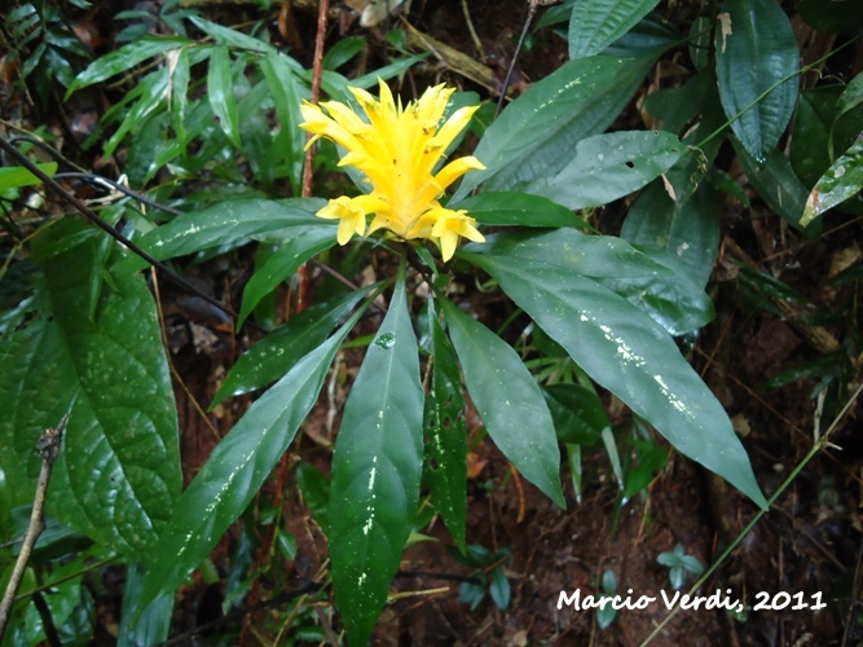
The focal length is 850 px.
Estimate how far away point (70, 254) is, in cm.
54.6
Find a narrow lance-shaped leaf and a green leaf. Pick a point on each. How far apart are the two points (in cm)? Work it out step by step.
Narrow lance-shaped leaf: pixel (237, 470), depth ~ 39.0 cm
Green leaf: pixel (378, 471), depth ~ 37.6 cm
Difference in the image plane ~ 6.5 cm
Depth difference = 39.0 - 37.6 = 1.4 cm
Straight-line distance = sqrt(difference in the image plane**2 + depth difference**2) = sqrt(6.5**2 + 1.4**2) = 6.6 cm
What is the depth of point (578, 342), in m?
0.379
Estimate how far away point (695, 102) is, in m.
0.507
